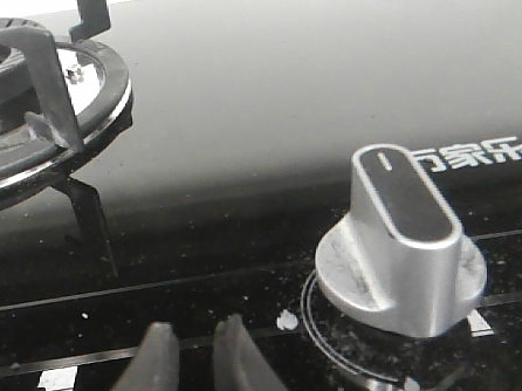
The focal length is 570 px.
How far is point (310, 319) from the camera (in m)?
0.165
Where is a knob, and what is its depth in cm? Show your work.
Pixel: (399, 268)
Edges: (377, 327), (433, 184)
Apparent size = √((433 − 377)² + (327 − 184)²) = 154 px
True size ≈ 3.7 cm
Depth = focal length × true size / apparent size = 570 × 3.7 / 154 = 13.7 cm
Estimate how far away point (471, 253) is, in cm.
14.9
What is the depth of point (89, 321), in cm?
17.8
